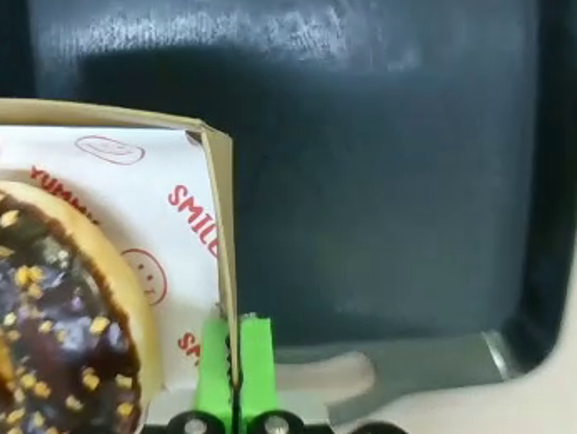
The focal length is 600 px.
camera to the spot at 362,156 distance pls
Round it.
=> I'd estimate 0.29 meters.
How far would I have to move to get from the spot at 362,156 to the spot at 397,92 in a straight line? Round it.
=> Somewhere around 0.04 meters.
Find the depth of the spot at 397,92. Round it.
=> Around 0.29 meters.
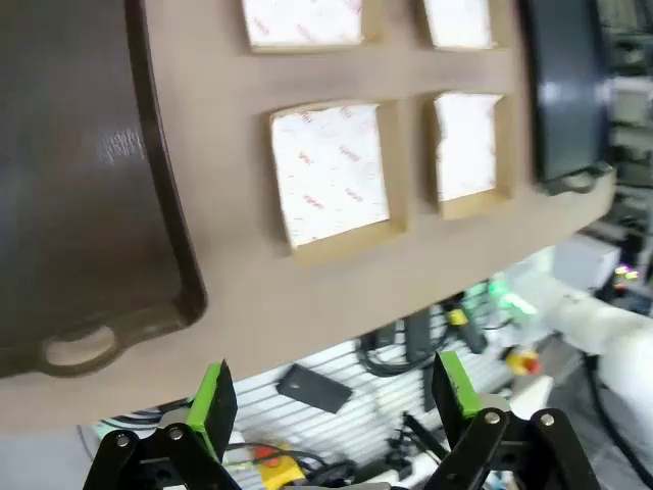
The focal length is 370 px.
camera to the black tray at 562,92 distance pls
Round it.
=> I'd estimate 0.47 meters.
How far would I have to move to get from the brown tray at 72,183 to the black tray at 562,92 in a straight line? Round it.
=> Somewhere around 0.66 meters.
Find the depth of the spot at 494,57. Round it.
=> Around 0.40 meters.
